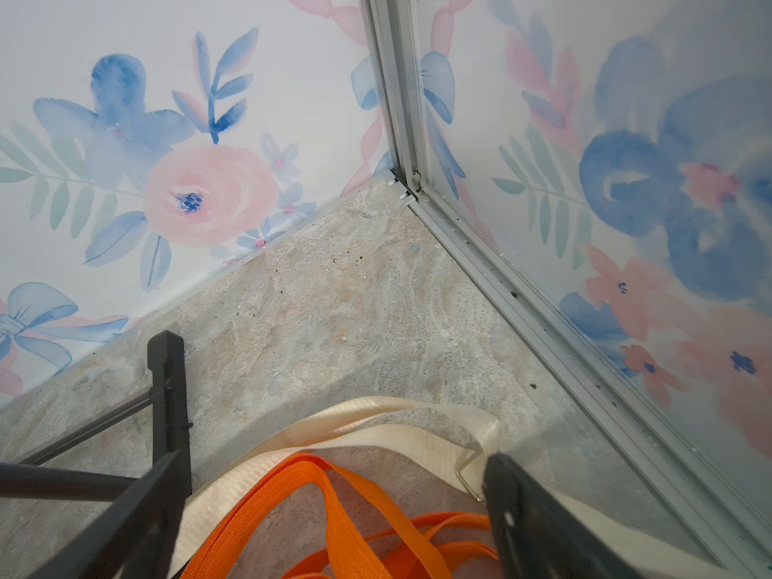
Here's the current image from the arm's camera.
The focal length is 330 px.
> how far is the orange bag at pixel x=419, y=559 off the gripper centerline, left or right?
Best guess: 1.7 inches to the right.
> Going 3.8 inches along the direction the fingers point: short of the orange bag at pixel x=419, y=559 still? (yes/no)
No
> The orange bag at pixel x=419, y=559: how far above or below the gripper axis, as the wrist camera sees it?
Around 4.9 inches down, I think.
